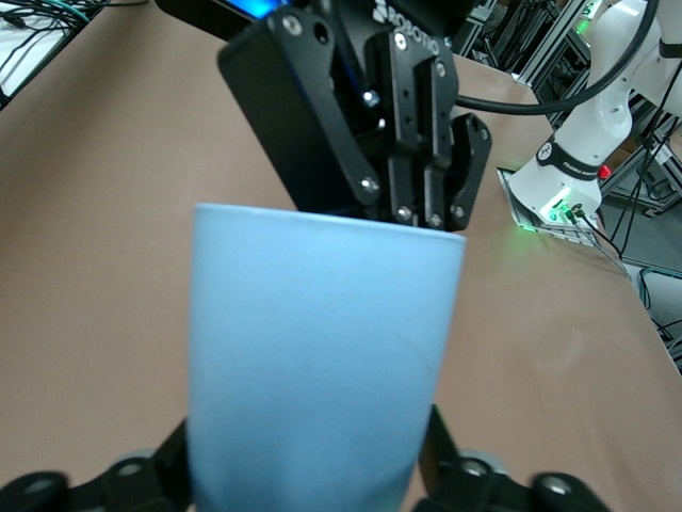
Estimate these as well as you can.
1. Which is nearer in depth, point 580,436 or point 45,48?
Point 580,436
2. Roughly how much farther back than point 458,179 is point 127,403 in centimetres? Roughly is fine.
27 cm
3. How far away from the viewer does point 411,448 sit in centimetres? Roughly is fine.
12 cm
4. Tell me the distance from the viewpoint to point 384,180. Measure in centimetres. Roughly is fine.
14 cm
5. How far from the camera would you say point 205,111 is in centimetres? Roughly is fine.
77 cm
6. Give the 3D distance separating point 458,179 and point 205,111. Measure in centimetres. Roughly is fine.
72 cm
7. What is the true 3D distance from point 127,403 to point 45,48 in centimetres? Roughly is fine.
68 cm
8. Calculate the distance from point 384,180 to point 580,436. Measure in centimetres. Roughly is fine.
62 cm
